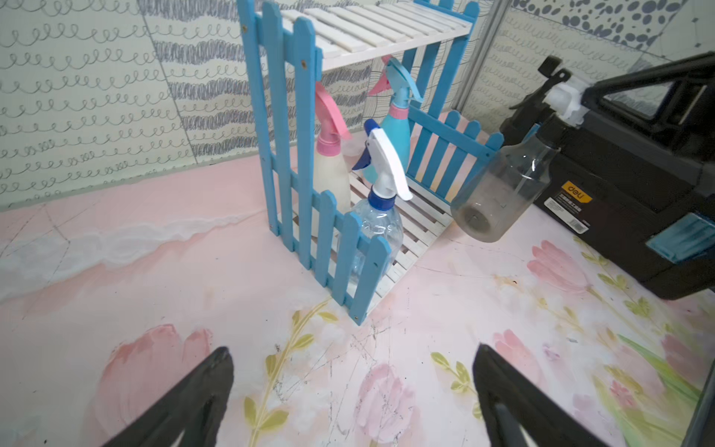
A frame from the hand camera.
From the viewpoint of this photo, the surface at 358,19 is 26.5cm away.
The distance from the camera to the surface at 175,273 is 35.4cm.
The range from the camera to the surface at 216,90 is 45.4cm.
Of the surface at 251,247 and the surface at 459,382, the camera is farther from the surface at 251,247.
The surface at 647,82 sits 21.6cm from the camera.
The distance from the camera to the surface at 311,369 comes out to 30.2cm.
